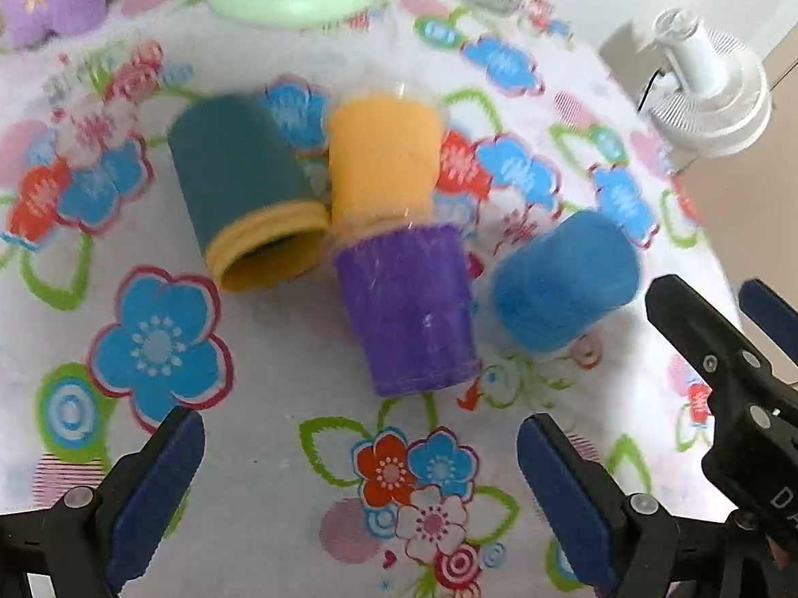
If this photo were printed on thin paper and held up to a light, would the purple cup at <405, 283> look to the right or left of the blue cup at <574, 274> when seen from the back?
right
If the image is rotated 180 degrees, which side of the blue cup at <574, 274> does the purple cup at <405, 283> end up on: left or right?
right
